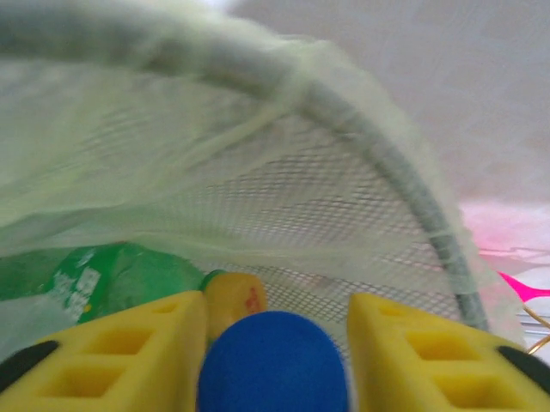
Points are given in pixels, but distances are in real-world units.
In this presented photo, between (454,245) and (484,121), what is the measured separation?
244mm

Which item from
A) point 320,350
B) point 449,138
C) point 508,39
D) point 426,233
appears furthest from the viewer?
point 449,138

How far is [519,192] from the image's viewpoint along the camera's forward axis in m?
0.367

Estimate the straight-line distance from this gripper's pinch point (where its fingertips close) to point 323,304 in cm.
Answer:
6.5

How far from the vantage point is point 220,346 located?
0.082 meters

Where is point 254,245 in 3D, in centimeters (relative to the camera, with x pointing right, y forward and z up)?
(-0.8, 13.5, -1.6)

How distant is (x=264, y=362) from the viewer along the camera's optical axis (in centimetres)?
7.8

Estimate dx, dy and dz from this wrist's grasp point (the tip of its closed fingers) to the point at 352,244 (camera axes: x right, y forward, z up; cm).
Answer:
(2.7, 2.6, 1.5)

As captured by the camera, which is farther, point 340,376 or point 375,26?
point 375,26

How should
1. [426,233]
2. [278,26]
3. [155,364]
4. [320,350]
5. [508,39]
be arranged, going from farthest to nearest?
[278,26], [508,39], [426,233], [320,350], [155,364]

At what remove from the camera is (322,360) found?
79mm

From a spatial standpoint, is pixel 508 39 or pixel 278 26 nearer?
pixel 508 39

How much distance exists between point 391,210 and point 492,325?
0.070 meters

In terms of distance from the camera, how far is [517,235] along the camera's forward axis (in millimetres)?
438

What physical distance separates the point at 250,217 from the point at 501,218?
418 millimetres

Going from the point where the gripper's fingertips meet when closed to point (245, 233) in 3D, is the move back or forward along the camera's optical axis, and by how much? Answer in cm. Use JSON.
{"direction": "forward", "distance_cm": 3.6}

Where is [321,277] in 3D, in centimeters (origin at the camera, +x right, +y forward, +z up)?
(2.1, 14.9, -3.2)

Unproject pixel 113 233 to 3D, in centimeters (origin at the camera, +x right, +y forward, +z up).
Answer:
(-6.8, 14.2, -1.2)

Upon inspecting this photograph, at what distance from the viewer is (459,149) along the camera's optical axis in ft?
1.111

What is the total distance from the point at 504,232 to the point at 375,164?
0.452m

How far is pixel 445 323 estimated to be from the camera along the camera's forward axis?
0.071m

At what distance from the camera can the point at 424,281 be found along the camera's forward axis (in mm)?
125

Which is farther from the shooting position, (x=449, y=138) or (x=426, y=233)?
(x=449, y=138)

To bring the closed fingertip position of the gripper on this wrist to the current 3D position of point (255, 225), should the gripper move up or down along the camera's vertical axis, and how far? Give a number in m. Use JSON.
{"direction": "up", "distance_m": 0.022}

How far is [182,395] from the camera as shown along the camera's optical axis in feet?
0.250

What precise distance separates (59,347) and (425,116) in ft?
1.083
